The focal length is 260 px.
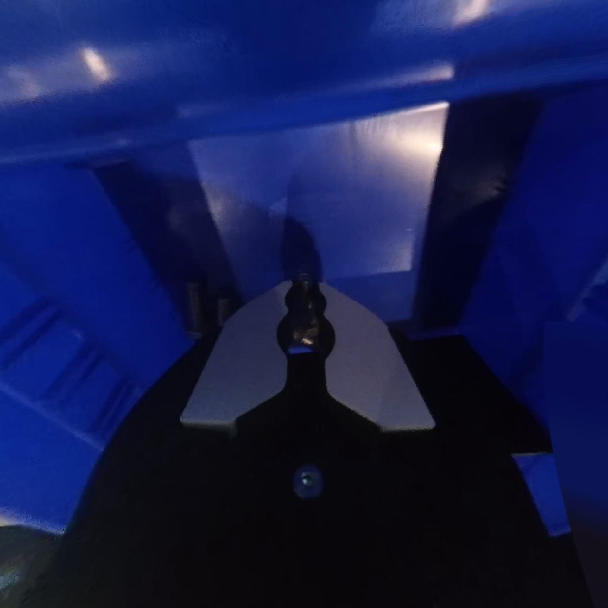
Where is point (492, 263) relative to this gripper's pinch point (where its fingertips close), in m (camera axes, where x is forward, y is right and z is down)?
(-0.007, 0.101, -0.013)

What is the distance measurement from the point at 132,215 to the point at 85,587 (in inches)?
5.07

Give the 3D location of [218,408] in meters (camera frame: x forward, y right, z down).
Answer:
(0.067, -0.022, 0.028)

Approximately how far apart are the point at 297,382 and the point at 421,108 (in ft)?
0.492

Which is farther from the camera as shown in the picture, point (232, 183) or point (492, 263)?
point (492, 263)

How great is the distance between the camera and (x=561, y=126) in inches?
3.69

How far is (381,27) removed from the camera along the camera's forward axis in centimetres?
6.9

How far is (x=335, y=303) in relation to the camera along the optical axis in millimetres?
110

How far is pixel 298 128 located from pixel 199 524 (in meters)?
0.124

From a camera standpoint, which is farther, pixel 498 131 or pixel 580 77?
pixel 498 131

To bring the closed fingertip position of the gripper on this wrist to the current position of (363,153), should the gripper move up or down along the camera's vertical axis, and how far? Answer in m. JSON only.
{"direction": "up", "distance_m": 0.055}

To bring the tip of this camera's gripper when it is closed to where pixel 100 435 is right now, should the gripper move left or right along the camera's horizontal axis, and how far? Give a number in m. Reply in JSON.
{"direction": "left", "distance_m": 0.085}

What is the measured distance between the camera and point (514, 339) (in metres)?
0.132

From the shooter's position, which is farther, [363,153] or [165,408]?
[363,153]

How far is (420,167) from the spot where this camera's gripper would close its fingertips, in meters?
0.079

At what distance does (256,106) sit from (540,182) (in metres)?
0.115

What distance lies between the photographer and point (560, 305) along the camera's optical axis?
10.6cm

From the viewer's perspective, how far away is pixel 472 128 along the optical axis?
0.104 meters

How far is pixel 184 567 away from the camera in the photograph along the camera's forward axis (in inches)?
1.56

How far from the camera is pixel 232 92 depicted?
0.074 meters

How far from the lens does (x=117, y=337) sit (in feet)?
0.385

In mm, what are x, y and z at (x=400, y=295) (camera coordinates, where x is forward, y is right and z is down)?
(159, 60, -5)

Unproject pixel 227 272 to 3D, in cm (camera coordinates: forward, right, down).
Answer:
(14.4, -4.3, -1.8)

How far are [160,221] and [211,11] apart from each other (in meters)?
0.083

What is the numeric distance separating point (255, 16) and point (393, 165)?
71 mm

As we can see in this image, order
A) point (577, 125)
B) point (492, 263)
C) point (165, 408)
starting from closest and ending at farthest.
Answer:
point (165, 408), point (577, 125), point (492, 263)

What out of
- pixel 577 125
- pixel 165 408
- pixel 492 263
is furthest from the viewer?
pixel 492 263
